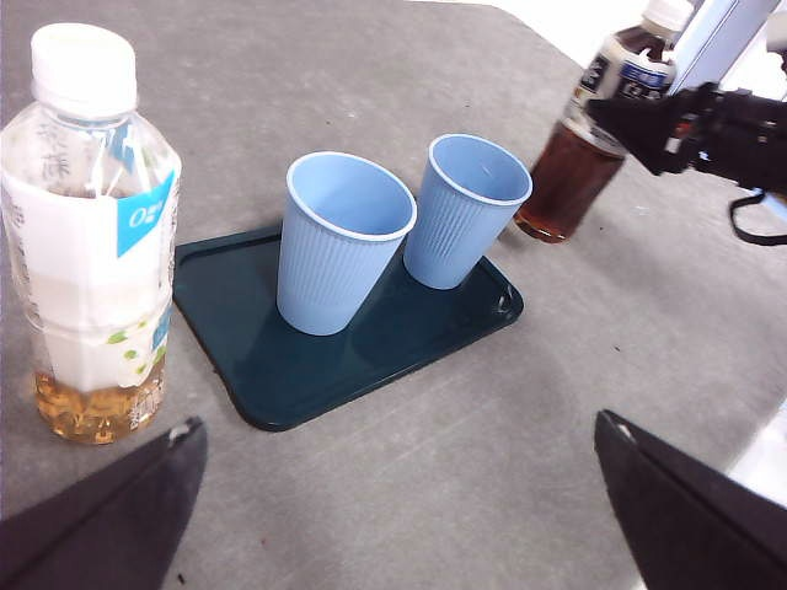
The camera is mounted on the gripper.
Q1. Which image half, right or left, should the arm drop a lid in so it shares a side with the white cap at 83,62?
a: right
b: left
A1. b

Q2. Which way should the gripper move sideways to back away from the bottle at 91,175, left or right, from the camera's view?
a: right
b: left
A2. a

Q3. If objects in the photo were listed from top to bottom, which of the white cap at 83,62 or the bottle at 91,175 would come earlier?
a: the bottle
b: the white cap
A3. b

